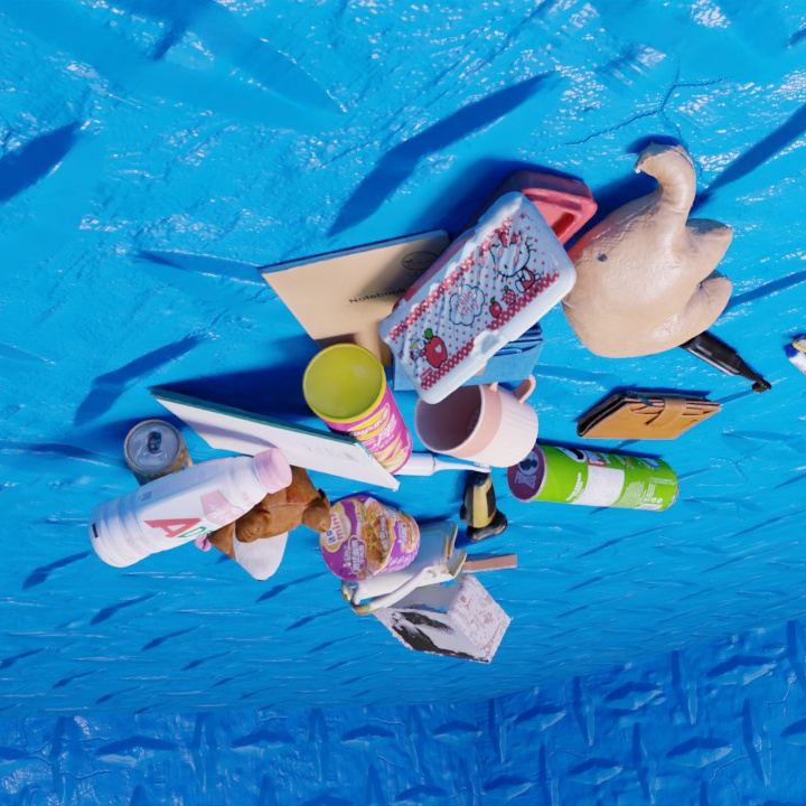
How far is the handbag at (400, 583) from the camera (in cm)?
141.8
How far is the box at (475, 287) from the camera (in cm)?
76.6
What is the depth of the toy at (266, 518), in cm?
119.9
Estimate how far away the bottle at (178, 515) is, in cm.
99.2
